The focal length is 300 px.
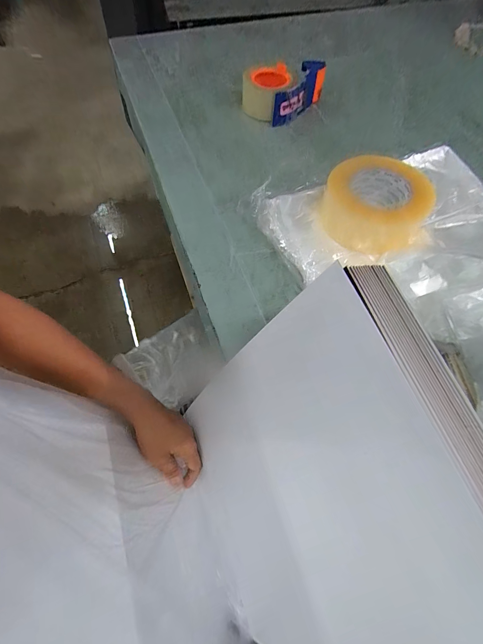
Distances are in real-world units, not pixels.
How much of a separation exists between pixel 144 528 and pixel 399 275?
400 millimetres

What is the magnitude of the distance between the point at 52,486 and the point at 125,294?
4.269ft

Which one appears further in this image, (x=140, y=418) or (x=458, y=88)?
(x=458, y=88)

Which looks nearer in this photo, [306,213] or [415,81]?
[306,213]

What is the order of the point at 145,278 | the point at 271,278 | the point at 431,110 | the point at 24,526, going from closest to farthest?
the point at 24,526 < the point at 271,278 < the point at 431,110 < the point at 145,278

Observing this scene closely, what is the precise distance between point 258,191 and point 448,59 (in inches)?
30.14

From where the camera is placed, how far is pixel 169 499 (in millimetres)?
367

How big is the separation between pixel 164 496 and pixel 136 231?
1.45 meters

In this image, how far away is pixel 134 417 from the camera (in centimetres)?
35.0

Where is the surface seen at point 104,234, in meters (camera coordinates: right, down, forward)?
(-0.706, -0.452, 1.567)

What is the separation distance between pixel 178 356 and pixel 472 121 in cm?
75.2

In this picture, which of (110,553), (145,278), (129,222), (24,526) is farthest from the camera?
(129,222)

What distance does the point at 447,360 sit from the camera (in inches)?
14.00

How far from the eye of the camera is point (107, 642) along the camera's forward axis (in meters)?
0.21

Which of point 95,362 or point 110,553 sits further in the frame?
point 95,362

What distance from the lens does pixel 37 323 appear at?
1.032ft

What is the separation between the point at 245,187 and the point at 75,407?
1.289 feet

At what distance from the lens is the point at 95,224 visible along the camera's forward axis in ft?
5.22

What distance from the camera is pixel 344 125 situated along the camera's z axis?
0.60 meters

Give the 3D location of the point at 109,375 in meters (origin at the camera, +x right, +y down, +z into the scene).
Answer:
(-0.150, 0.061, 0.345)

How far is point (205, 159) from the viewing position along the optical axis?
1.738ft

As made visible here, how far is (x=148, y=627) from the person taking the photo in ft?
0.85

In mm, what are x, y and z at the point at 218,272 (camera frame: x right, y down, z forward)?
(-32, -68, 420)
